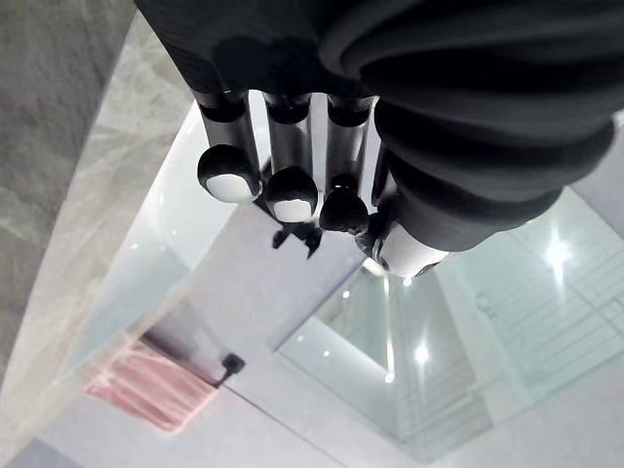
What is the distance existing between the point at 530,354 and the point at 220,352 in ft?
3.084

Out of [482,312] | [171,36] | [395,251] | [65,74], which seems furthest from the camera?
[482,312]

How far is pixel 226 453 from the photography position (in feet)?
3.310

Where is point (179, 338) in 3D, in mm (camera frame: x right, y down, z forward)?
(-443, 302, 931)

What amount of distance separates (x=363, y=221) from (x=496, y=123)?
6.6cm

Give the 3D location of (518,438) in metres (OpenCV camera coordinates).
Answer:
(0.604, 0.597, 0.901)

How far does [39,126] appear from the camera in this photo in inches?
6.63

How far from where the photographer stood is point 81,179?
7.36 inches

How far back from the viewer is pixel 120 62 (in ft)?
0.510

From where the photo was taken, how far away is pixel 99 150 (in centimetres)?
18.5

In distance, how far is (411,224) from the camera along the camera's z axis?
81 millimetres

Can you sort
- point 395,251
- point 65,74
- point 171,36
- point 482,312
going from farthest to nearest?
point 482,312 → point 65,74 → point 395,251 → point 171,36

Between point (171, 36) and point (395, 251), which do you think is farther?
point (395, 251)

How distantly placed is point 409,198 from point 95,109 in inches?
7.24

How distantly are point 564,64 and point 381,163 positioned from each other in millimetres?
58

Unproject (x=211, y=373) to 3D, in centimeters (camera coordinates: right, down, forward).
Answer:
(-35.4, 42.3, 95.6)

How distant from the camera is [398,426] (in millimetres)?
965

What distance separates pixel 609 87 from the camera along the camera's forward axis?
0.040m

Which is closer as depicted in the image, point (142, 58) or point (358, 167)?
point (358, 167)

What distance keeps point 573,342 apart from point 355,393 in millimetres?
656

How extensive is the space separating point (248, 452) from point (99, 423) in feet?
1.666

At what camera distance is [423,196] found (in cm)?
6.8

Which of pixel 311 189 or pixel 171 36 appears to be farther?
pixel 311 189
